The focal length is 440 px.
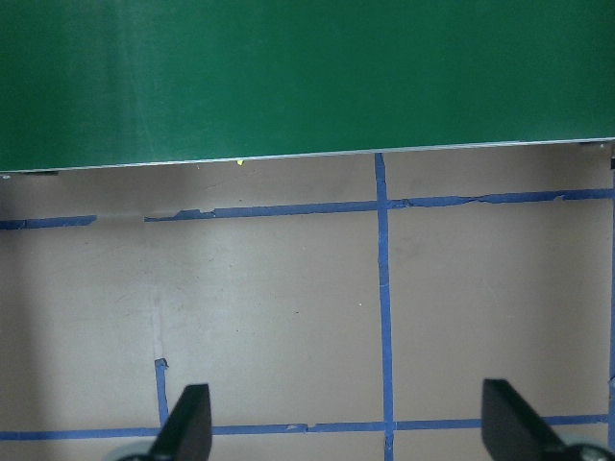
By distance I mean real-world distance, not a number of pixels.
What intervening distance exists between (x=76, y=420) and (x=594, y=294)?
583 mm

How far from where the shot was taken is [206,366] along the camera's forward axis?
49.0cm

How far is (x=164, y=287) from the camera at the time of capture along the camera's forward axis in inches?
18.95

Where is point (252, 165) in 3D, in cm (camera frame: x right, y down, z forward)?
(-6.2, -6.7, 46.3)

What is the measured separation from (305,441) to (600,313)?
1.131 ft

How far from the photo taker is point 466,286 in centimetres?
46.8

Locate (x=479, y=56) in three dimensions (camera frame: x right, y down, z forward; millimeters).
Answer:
(141, -146, 374)

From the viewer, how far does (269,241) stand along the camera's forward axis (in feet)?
1.546

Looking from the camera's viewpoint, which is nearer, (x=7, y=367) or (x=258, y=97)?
(x=258, y=97)

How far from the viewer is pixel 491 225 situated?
46.0 cm

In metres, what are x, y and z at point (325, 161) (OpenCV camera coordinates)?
(0.014, -0.070, 0.459)

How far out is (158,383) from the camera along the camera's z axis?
19.46 inches

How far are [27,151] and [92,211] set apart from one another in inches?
3.79

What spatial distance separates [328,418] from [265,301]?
14.8 cm

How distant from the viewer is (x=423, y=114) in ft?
1.241

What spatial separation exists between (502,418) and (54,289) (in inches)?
19.35

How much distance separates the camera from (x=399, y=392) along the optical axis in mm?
483

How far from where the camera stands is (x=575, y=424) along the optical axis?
48.0cm

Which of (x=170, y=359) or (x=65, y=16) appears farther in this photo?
(x=170, y=359)

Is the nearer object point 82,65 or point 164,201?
point 82,65

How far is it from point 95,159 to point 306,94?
195mm
